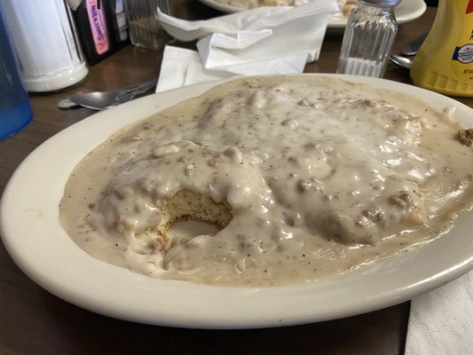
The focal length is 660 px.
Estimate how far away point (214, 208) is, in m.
0.523
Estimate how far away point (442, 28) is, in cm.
69.5
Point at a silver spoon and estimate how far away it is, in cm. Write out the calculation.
Position in the image: (106, 97)
Endpoints: (58, 106), (155, 85)
Span in pixels = √((155 - 58)² + (106 - 85)²) = 99 px
Actual span ≈ 10.5 cm
Depth = focal length × actual span / span in pixels = 660 × 10.5 / 99 = 70.0 cm
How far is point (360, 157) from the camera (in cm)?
53.3
